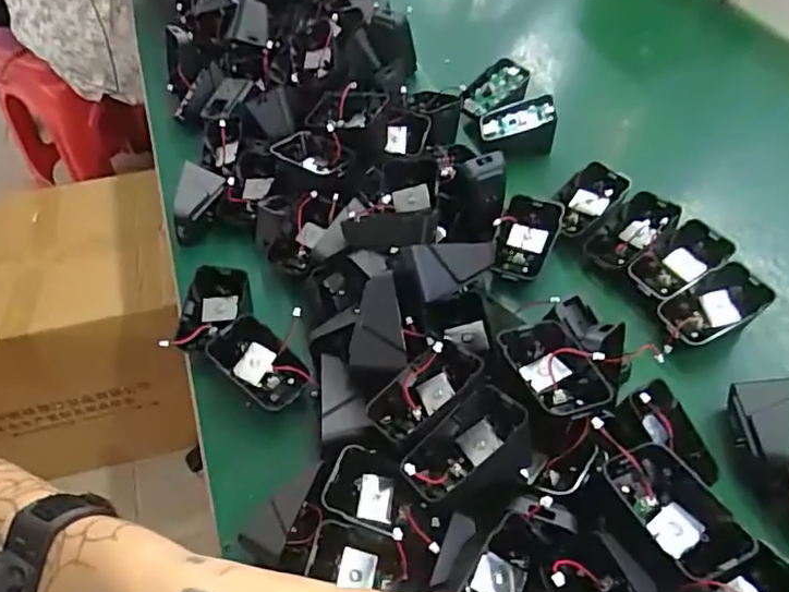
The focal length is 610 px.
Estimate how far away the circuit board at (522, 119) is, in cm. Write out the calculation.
Edges: (480, 129), (555, 112)
Real size ≈ 7.3 cm
Size in the image = sqrt((555 - 480)^2 + (129 - 112)^2) = 77 px
Depth = focal length * real size / size in the image = 610 * 7.3 / 77 = 57.8 cm
